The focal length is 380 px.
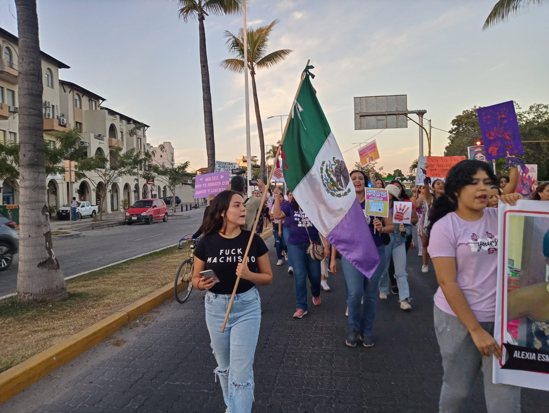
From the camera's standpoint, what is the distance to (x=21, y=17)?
19.0ft

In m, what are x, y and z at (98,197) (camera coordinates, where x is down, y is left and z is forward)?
(-1.04, 19.44, 42.47)

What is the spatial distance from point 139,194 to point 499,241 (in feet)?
175

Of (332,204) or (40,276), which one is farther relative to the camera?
(40,276)

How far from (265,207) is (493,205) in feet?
25.3

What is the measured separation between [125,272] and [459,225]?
7670mm

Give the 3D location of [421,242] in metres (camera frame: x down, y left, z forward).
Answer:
(0.79, -3.24, 8.45)

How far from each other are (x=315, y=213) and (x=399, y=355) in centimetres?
192

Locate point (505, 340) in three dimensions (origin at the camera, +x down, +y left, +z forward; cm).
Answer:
(71, -123, 205)

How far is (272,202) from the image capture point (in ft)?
40.0

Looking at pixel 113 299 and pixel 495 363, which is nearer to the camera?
pixel 495 363

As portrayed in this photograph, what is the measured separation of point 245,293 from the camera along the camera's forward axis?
278cm

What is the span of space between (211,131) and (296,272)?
7.72 metres

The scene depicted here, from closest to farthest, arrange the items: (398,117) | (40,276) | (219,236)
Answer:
(219,236) → (40,276) → (398,117)

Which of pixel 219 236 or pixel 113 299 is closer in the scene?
pixel 219 236

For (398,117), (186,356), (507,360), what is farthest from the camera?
(398,117)

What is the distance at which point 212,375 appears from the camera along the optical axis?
377cm

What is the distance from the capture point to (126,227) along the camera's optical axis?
24.6m

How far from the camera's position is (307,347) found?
4.40 meters

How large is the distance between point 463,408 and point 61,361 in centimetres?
389

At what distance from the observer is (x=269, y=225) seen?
74.9 feet

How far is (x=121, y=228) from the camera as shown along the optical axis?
23562 millimetres

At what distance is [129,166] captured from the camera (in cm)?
3177
